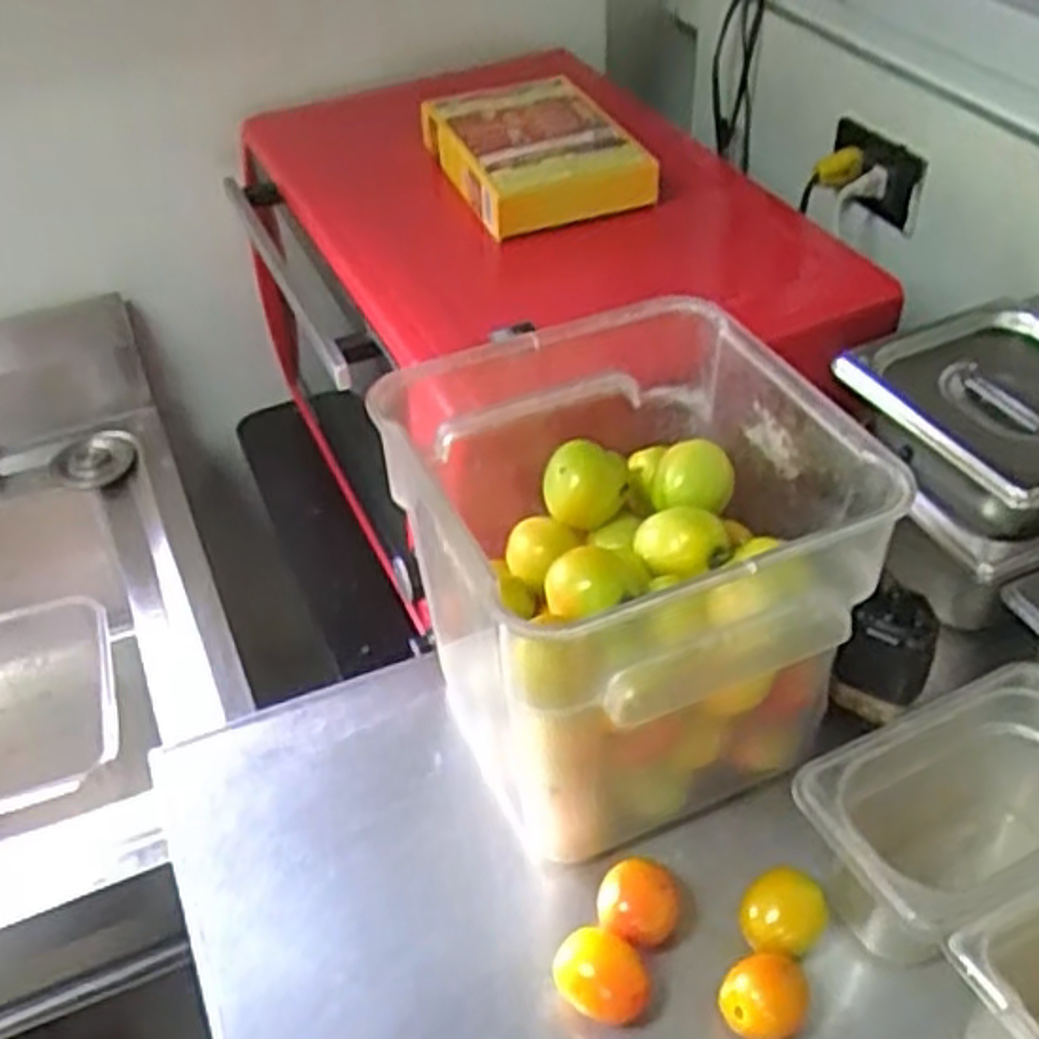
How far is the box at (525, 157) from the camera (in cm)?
91.0
